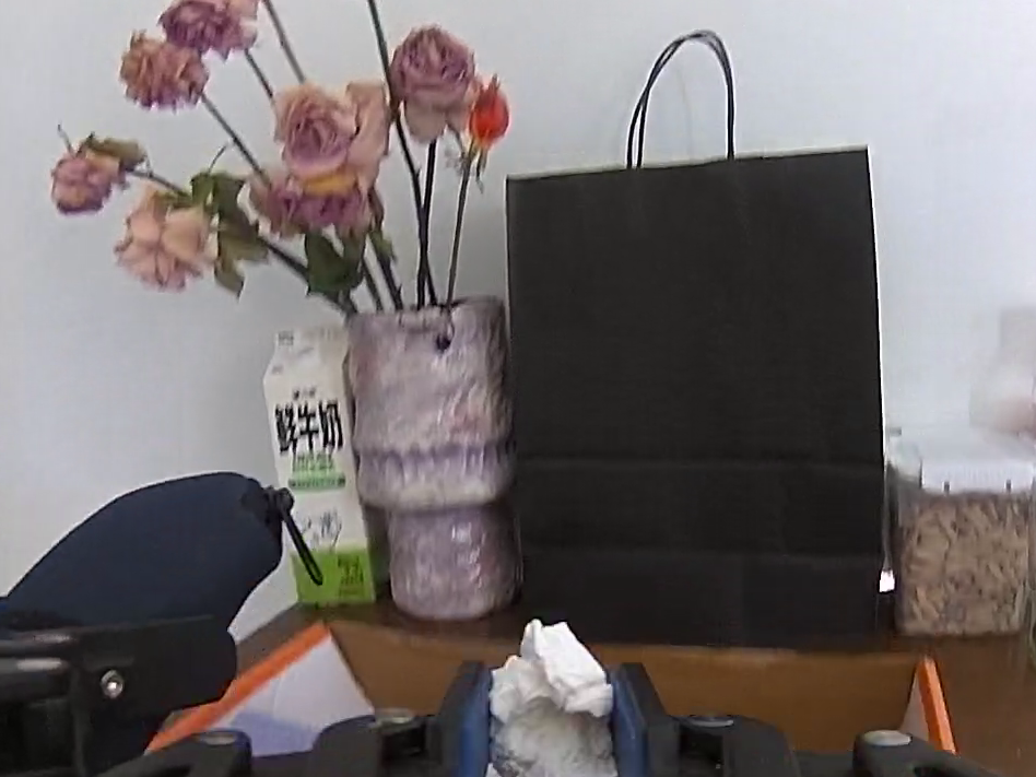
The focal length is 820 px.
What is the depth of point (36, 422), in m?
0.905
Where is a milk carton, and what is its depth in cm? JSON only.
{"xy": [304, 378], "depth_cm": 63.8}
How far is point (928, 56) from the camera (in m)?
0.504
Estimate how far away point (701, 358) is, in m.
0.522
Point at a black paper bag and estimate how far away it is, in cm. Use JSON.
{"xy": [698, 398], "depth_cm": 52.8}
